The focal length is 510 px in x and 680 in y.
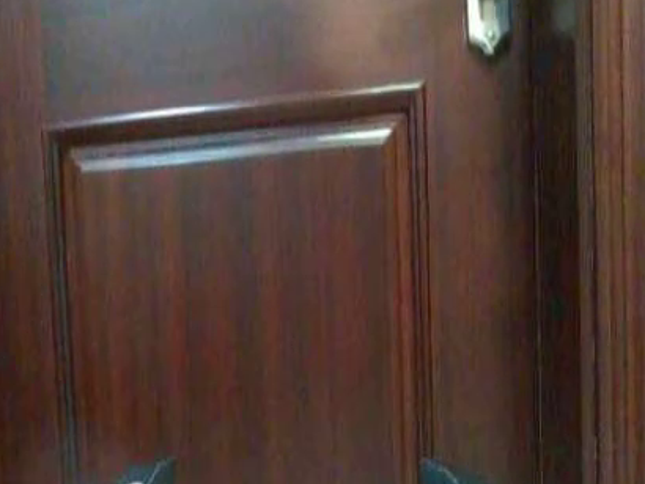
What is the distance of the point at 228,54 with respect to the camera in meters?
0.587

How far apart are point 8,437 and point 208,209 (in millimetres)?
326

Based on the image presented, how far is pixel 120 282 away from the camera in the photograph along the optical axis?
1.907 ft

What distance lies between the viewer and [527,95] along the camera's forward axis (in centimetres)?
57.9

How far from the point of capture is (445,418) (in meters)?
0.571

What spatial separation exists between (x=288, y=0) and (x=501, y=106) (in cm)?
24.9

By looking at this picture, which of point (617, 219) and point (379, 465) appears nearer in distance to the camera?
point (617, 219)

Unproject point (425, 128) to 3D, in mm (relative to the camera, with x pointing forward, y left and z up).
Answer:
(582, -112, 93)

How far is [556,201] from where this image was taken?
1.732 ft

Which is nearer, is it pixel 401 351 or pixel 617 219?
pixel 617 219

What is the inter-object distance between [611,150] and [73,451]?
613mm

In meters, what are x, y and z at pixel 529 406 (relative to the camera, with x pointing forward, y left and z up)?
(0.567, -0.225, -0.136)

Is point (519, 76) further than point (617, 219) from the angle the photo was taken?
Yes

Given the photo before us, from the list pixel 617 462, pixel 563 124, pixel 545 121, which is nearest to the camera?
pixel 617 462

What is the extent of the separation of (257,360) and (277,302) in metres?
0.056

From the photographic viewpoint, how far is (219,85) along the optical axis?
23.08 inches

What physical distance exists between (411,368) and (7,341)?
0.483 metres

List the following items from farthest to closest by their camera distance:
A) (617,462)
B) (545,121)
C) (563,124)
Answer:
(545,121) → (563,124) → (617,462)

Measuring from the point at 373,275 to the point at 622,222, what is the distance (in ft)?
0.769

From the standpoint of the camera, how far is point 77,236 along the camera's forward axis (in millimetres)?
583

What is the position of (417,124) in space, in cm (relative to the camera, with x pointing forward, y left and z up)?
(58.2, -10.3, 9.6)

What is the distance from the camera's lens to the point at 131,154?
1.922 ft

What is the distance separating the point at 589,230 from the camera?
18.75 inches
